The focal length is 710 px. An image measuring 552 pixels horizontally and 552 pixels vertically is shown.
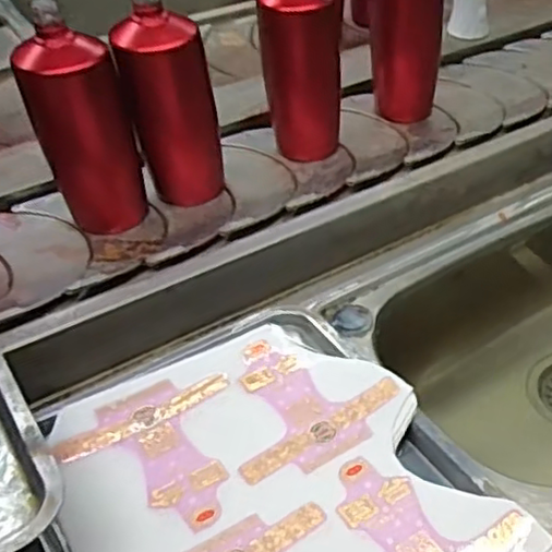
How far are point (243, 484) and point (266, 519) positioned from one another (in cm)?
3.8

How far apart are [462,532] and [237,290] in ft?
1.185

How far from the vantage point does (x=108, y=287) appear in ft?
2.310

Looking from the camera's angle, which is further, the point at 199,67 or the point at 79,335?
the point at 199,67

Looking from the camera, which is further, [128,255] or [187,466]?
[128,255]

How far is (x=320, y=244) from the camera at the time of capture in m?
0.760

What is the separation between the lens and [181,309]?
71.9cm

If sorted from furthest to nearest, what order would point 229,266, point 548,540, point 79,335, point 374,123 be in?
point 374,123 → point 229,266 → point 79,335 → point 548,540

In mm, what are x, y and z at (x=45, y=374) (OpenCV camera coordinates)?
(-192, 87, 649)

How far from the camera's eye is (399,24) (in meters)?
0.852

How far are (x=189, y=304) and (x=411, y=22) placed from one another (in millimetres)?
420

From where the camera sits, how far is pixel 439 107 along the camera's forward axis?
92.7cm

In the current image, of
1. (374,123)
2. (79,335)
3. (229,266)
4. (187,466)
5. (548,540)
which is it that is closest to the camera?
(548,540)

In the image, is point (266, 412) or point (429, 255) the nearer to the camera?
point (266, 412)

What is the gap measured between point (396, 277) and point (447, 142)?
21.8 cm

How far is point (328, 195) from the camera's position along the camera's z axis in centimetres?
78.9

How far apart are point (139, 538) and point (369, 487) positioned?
164 millimetres

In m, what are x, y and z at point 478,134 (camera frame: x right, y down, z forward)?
(0.247, -0.172, 0.865)

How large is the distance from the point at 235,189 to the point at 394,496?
1.385 ft

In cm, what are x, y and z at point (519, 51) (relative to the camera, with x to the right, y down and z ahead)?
(35.5, -32.5, 103.5)

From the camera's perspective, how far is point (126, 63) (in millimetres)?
729

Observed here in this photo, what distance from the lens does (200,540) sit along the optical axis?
0.498 meters

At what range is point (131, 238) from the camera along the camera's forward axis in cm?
76.7
